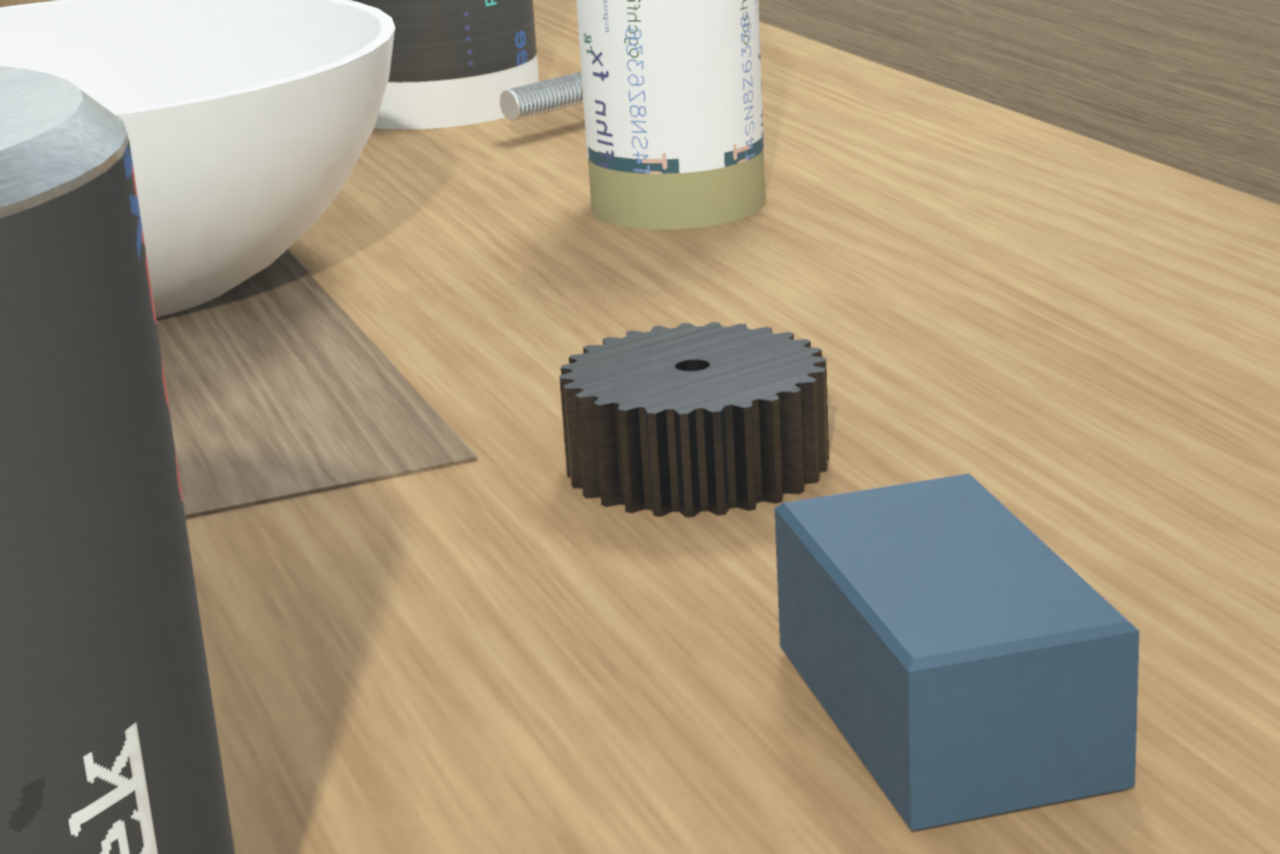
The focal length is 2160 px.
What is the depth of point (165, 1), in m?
0.590
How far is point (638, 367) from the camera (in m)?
0.405
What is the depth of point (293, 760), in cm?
31.5
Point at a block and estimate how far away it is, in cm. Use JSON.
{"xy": [956, 651], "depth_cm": 27.9}
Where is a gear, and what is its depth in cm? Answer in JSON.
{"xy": [695, 418], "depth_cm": 38.4}
